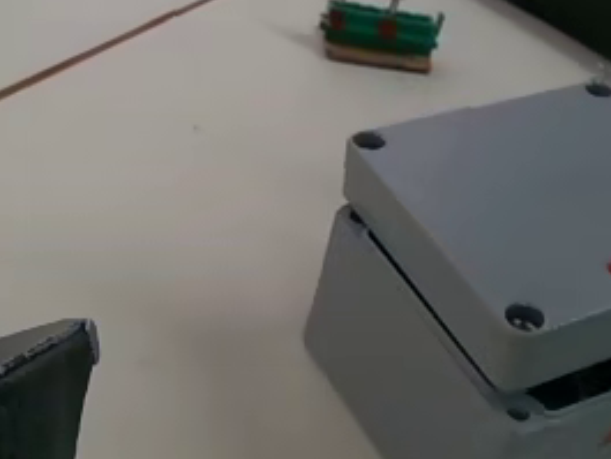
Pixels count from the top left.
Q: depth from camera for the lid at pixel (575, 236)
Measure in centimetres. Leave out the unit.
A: 18.7
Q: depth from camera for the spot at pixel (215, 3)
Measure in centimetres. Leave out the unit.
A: 37.0
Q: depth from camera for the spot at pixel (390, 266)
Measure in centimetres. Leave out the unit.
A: 19.5
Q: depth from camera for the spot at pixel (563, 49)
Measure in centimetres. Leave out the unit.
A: 42.3
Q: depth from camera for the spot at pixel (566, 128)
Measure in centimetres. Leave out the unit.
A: 21.8
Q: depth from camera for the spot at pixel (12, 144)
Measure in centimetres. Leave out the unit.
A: 27.0
